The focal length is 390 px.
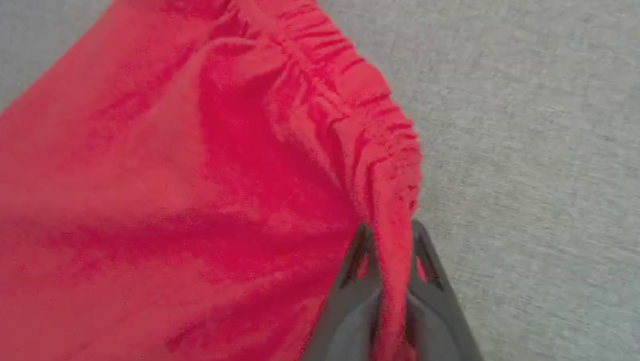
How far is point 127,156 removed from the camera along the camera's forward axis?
16.1cm

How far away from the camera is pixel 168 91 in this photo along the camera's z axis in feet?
0.54

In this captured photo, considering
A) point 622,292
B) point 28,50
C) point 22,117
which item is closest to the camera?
point 622,292

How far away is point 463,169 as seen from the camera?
0.472 feet

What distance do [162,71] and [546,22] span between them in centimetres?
15.9

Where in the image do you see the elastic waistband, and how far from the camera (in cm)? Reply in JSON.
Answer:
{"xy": [335, 58], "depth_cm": 14.4}

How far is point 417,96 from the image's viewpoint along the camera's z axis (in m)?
0.15

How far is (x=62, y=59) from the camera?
184mm

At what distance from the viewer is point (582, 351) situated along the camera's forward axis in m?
0.12

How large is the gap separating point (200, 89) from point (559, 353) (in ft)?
0.53

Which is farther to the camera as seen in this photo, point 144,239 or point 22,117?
point 22,117

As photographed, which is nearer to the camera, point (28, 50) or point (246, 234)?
point (246, 234)

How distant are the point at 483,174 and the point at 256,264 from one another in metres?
0.09

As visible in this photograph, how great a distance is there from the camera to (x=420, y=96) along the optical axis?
0.15 metres

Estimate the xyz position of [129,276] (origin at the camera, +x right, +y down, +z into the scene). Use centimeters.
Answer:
(-7.0, 3.6, 15.5)

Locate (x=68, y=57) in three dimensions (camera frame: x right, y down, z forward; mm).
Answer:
(-107, -53, 182)

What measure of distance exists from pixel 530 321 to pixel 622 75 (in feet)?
0.33

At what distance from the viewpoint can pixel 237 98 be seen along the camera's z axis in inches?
6.02
